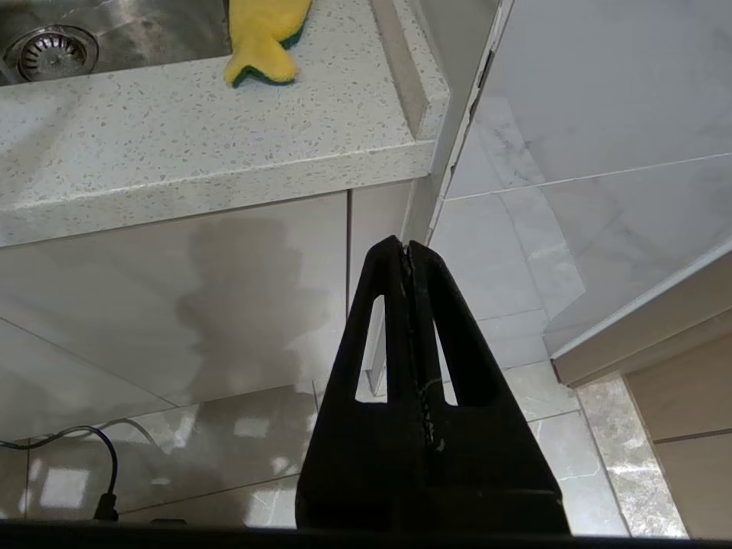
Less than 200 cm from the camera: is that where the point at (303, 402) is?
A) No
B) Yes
B

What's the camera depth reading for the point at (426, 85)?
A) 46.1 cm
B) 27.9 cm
B

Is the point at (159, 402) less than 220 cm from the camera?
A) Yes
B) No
A

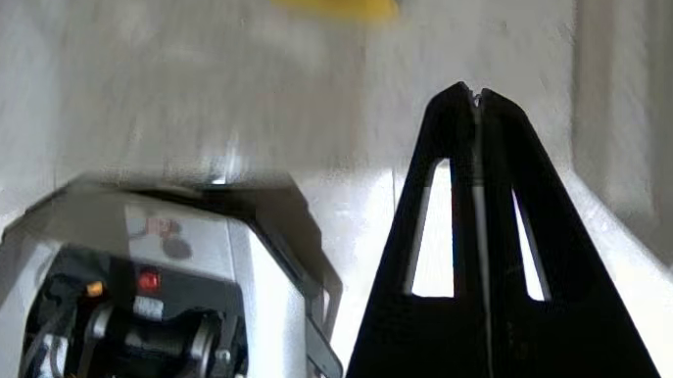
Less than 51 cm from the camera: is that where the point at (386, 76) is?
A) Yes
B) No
A

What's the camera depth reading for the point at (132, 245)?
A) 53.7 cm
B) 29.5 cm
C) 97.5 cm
C

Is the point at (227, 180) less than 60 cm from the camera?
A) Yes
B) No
A

